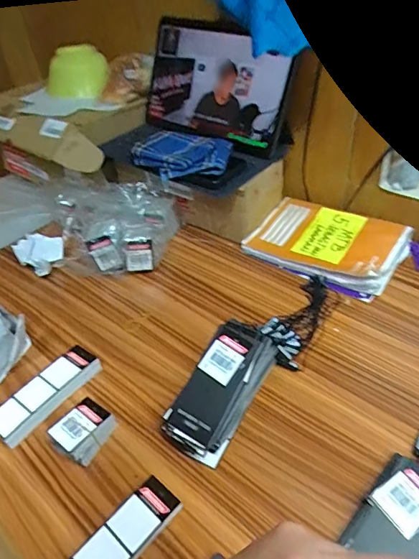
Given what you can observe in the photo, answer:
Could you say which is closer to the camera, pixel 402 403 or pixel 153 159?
pixel 402 403

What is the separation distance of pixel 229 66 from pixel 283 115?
4.48 inches

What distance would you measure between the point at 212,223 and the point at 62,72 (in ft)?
1.348

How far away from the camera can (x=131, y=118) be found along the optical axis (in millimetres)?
755

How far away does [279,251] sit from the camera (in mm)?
640

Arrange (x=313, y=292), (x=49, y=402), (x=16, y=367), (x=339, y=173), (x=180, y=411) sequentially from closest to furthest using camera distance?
(x=180, y=411) < (x=49, y=402) < (x=16, y=367) < (x=313, y=292) < (x=339, y=173)

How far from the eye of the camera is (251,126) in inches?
25.29

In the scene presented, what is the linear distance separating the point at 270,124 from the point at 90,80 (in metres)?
0.379

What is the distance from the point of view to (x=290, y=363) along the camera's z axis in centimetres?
47.2

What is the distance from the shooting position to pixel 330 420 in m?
0.442

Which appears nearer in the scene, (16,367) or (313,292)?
(16,367)

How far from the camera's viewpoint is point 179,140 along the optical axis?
2.071 feet

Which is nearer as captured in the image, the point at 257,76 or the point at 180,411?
the point at 180,411

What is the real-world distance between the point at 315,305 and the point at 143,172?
332 millimetres

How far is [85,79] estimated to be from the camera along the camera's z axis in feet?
2.579

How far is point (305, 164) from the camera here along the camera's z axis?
0.672 m

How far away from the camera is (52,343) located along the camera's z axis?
56.3 cm

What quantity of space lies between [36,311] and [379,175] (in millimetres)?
515

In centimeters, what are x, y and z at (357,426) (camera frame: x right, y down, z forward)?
(15.0, 14.9, 43.5)

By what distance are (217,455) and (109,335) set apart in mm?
222

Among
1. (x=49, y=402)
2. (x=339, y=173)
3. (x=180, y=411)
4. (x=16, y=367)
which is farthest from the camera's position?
(x=339, y=173)

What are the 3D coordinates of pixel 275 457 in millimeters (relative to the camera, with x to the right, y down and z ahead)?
(65, 173, 419)

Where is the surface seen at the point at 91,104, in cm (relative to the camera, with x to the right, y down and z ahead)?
(-21.7, -32.1, 78.9)
